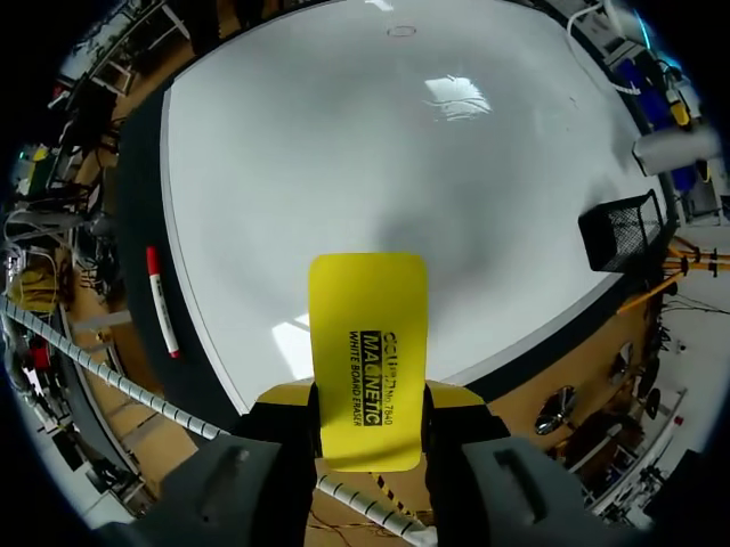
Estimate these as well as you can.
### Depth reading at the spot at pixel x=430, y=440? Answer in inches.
2.6 inches

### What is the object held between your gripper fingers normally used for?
Wiping a whiteboard clean.

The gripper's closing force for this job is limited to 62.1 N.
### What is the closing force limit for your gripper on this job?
The closing force limit is 62.1 N.

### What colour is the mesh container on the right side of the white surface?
The mesh container is black.

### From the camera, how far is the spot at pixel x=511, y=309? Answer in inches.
8.2 inches

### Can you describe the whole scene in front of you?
I'm looking through a wide, round view at a large white board surface with a dark border, and my gripper is holding an item in front of it. A marker lies on the dark border to the left and a mesh container sits at the right. Around the edges is a cluttered room with cables, equipment and a brownish floor.

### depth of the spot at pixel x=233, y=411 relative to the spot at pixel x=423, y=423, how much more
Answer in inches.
5.4 inches

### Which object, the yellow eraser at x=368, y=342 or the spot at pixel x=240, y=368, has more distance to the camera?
the spot at pixel x=240, y=368

